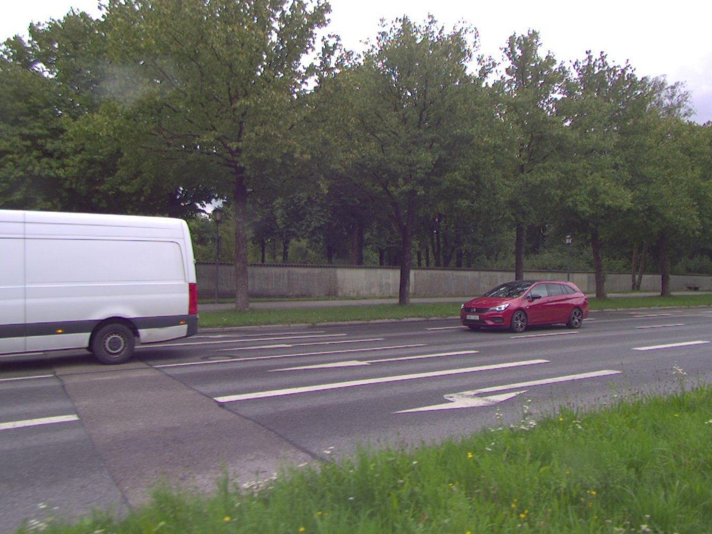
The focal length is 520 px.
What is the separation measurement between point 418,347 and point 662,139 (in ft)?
105

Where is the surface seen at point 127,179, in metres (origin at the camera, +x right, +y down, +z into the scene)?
(-9.30, -3.41, 20.31)

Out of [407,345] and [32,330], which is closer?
[32,330]

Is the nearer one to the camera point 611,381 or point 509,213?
point 611,381

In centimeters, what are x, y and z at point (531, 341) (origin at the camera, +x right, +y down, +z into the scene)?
(393, 162, 1217)

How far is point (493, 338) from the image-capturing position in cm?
1285

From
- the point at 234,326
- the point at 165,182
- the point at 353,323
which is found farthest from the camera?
the point at 165,182

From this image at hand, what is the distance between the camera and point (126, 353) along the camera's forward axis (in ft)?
29.3

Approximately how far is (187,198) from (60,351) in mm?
18525

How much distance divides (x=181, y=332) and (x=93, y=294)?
1.69 m

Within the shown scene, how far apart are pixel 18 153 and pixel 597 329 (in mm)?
21906

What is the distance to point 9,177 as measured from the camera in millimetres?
19536

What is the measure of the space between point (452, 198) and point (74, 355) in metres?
23.8

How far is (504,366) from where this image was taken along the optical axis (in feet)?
28.6

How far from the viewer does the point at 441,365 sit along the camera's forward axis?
8.82m

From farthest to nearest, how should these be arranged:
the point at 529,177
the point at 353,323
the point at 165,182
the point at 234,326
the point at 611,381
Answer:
1. the point at 529,177
2. the point at 165,182
3. the point at 353,323
4. the point at 234,326
5. the point at 611,381

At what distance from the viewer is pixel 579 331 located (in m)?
14.4

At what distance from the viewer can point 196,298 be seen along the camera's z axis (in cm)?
969

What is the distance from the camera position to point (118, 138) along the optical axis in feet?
52.6

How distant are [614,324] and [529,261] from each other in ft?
106

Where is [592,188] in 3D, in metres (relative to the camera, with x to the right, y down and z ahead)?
(10.88, -3.50, 25.19)

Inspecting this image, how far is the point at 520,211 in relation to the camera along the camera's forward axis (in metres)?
26.6

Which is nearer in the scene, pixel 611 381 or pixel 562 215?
pixel 611 381
